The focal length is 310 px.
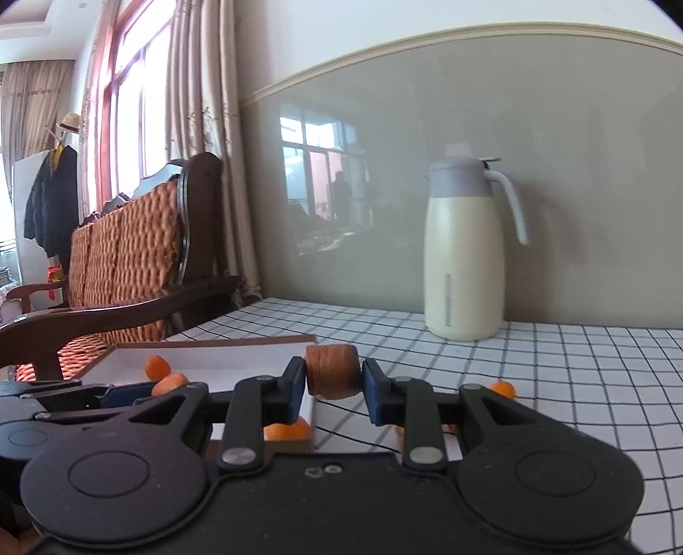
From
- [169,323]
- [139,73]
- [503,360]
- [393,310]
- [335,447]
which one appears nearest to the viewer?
[335,447]

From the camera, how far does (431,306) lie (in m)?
0.480

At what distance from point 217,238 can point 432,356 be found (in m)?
0.643

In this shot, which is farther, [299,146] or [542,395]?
[299,146]

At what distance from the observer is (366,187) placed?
0.637 m

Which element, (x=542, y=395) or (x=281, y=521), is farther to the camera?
(x=542, y=395)

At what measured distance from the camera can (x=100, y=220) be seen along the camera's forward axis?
1.161 m

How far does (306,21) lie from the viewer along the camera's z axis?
615 mm

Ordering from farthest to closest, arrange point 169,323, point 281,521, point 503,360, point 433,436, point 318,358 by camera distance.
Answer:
point 169,323
point 503,360
point 318,358
point 433,436
point 281,521

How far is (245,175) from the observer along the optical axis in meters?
0.810

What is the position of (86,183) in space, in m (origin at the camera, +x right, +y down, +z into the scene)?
(-1.561, -0.674, 1.471)

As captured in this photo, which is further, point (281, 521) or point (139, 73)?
point (139, 73)

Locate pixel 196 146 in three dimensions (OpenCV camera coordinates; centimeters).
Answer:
(-39.5, -41.1, 78.5)

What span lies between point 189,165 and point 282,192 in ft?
0.837

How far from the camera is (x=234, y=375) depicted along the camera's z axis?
41.2cm

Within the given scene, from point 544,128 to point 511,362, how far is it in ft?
1.327

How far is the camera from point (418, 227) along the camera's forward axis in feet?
1.955

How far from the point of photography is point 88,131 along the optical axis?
1.400 metres

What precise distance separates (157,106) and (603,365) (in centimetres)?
178.5

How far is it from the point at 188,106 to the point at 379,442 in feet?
3.215

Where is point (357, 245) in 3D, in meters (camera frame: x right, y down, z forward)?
(0.049, -0.096, 0.681)

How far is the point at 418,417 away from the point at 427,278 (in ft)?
1.421

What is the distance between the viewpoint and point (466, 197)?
16.24 inches
